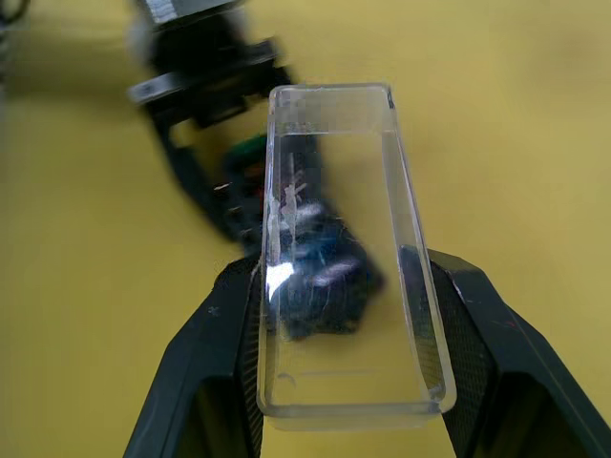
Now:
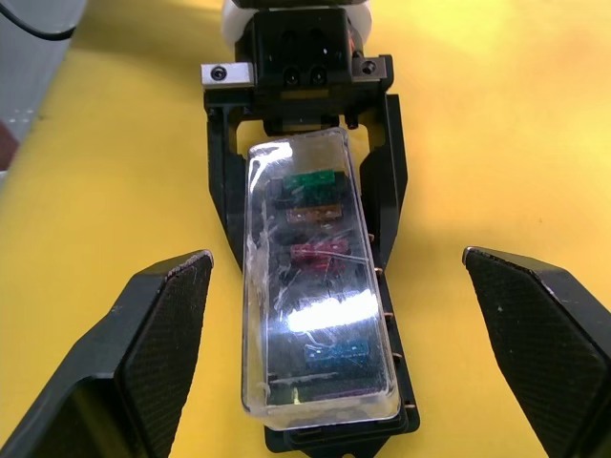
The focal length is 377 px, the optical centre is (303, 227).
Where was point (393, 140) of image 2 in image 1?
hidden
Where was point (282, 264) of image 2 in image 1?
moved
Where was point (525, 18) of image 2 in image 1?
out of view
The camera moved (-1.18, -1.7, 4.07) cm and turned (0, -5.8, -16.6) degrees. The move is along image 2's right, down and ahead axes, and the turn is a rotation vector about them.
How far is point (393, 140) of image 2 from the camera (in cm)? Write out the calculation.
Match in image 1: hidden, so can't triangulate
Depth: about 15.0 cm
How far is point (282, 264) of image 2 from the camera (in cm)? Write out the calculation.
Match in image 1: it moved, so can't triangulate
Depth: about 12.1 cm
